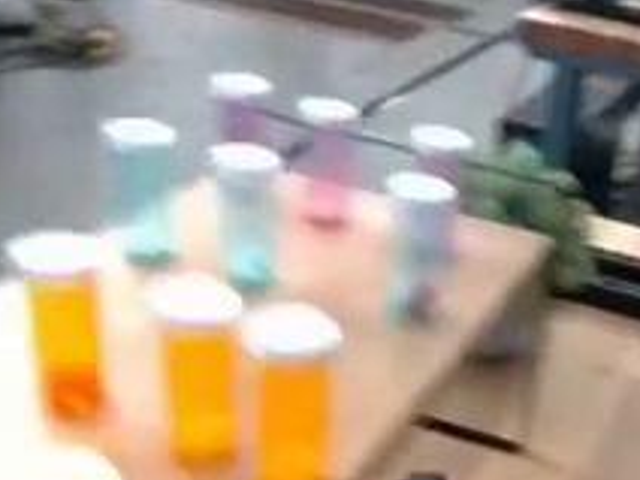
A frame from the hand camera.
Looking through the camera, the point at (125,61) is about 4150 millimeters away.
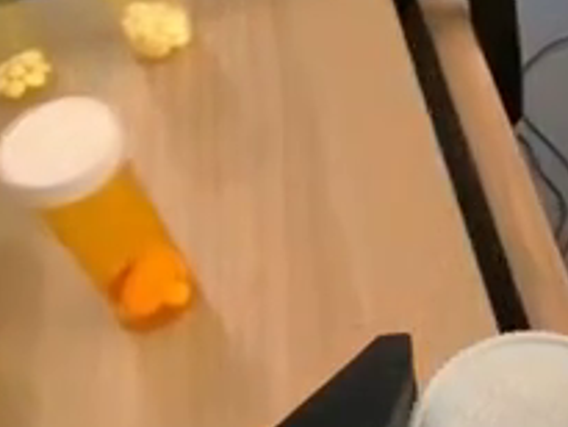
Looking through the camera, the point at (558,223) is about 1423 millimeters away.
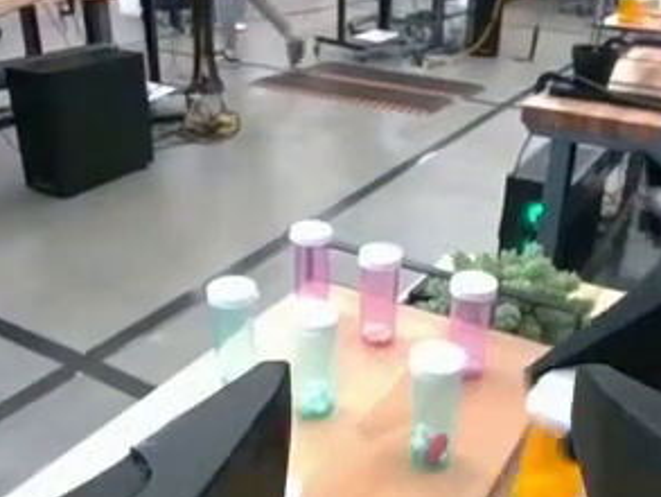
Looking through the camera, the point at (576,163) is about 1890 millimeters away.
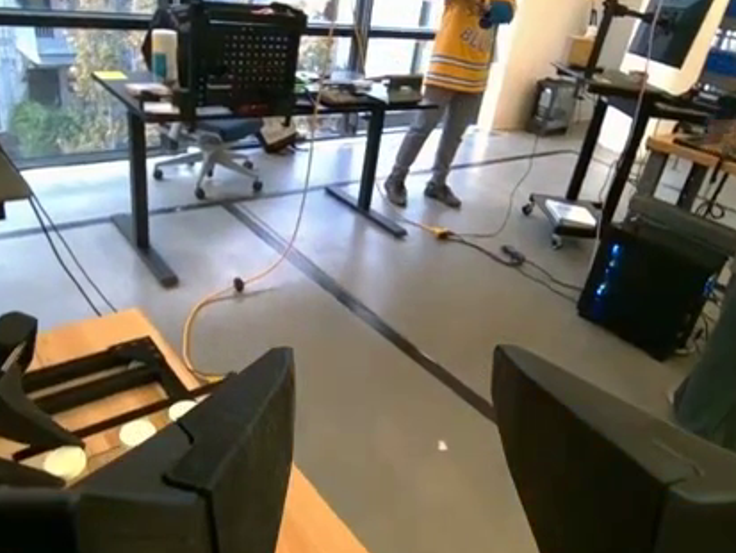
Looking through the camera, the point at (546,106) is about 5623 millimeters away.
